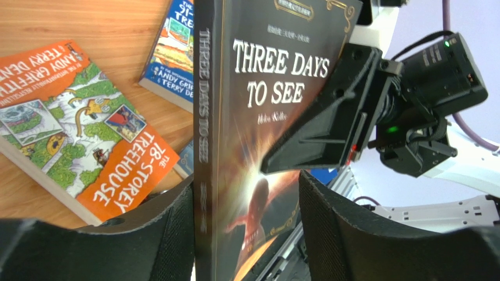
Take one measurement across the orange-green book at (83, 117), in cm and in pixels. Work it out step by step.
True size ~ 13.3 cm
Opposite edges: (25, 172), (116, 88)
Size in the image = sqrt((116 - 25)**2 + (172 - 88)**2) = 124 px
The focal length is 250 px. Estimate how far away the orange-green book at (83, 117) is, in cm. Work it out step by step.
Depth = focal length * true size / size in the image = 250 * 13.3 / 124 = 26.8 cm
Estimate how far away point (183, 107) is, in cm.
42.1
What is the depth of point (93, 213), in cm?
25.3
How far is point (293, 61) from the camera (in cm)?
15.8
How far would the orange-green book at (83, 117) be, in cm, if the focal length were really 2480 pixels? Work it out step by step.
Depth = focal length * true size / size in the image = 2480 * 13.3 / 124 = 266.0 cm
